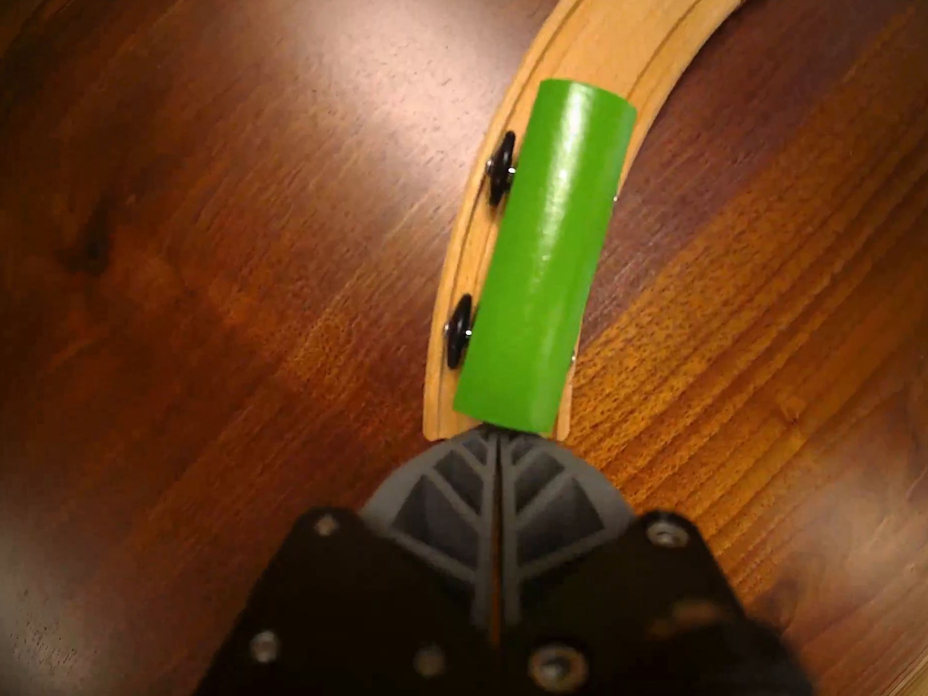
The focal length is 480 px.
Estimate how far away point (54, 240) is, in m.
0.133
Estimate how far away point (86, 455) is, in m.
0.135
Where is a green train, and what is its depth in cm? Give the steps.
Position in the image: (541, 252)
Opposite edges: (488, 422), (577, 82)
Size in the image = sqrt((577 - 488)^2 + (422 - 82)^2) = 351 px
Actual size: about 8.3 cm
Distance from the camera = focal length * actual size / size in the image = 480 * 8.3 / 351 = 11.4 cm
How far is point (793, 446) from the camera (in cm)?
14.9
